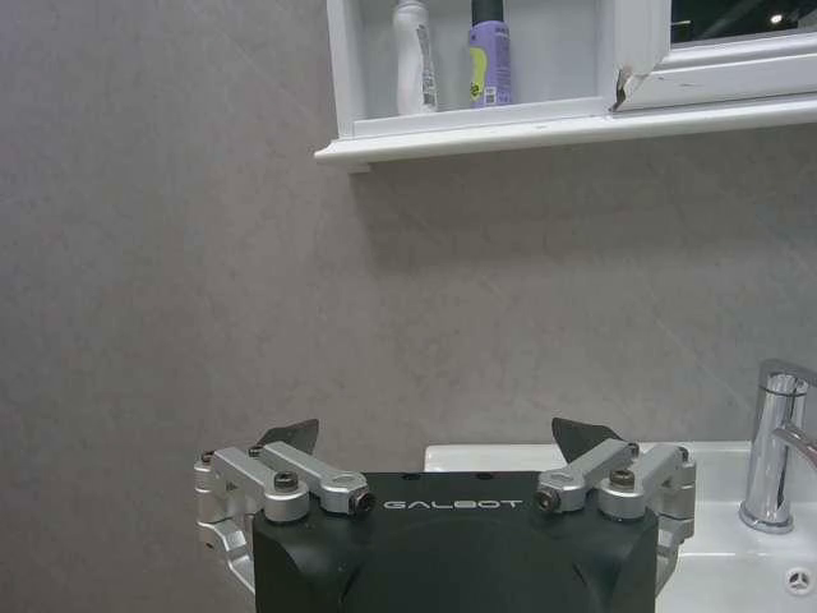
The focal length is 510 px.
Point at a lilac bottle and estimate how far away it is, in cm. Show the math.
Location: (492, 90)
Endpoints: (470, 54), (509, 54)
Apparent span = 509 - 470 = 39 px
Real span ≈ 4.1 cm
Distance from the camera = focal length × real span / apparent span = 510 × 4.1 / 39 = 53.6 cm
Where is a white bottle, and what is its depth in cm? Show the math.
Location: (412, 32)
Endpoints: (399, 57), (432, 56)
Apparent span = √((432 - 399)² + (57 - 56)²) = 33 px
Real span ≈ 3.4 cm
Distance from the camera = focal length × real span / apparent span = 510 × 3.4 / 33 = 52.5 cm
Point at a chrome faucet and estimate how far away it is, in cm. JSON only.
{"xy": [784, 382], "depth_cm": 50.4}
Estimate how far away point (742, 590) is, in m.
0.501
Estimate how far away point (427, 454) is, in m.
0.633
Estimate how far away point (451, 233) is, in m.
0.599
